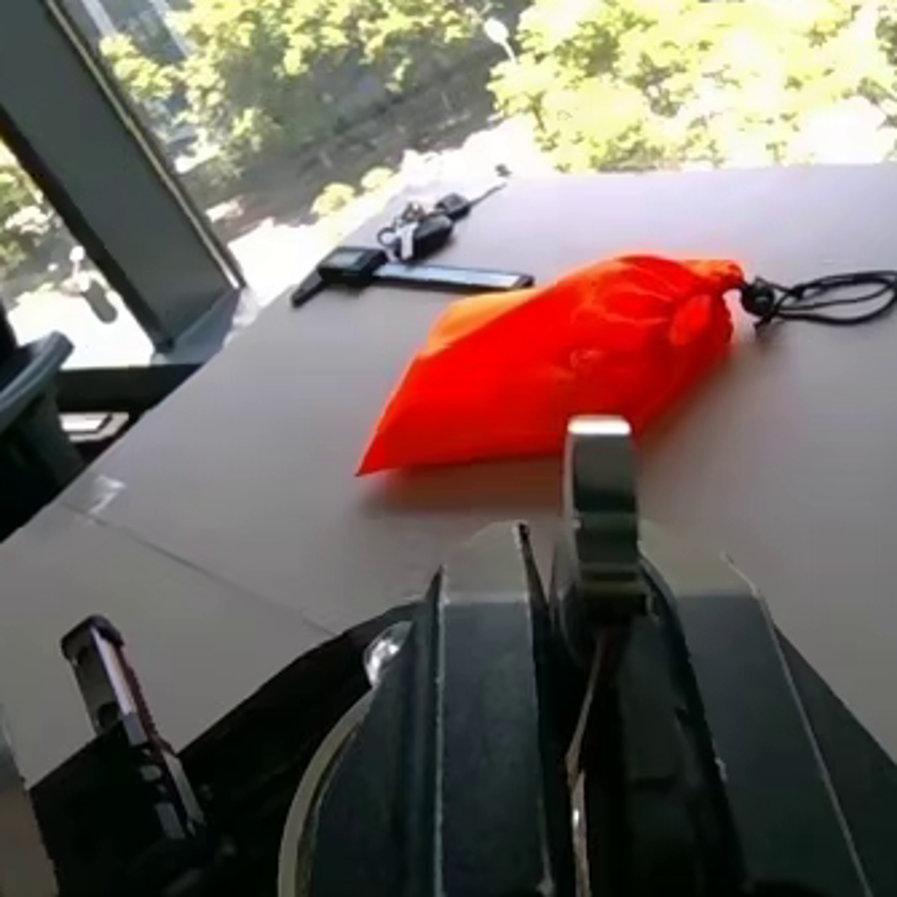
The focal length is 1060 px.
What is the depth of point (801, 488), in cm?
43.1
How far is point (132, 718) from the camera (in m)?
0.232
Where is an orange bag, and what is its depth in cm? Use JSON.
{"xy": [617, 338], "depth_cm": 48.3}
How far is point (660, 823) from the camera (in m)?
0.064
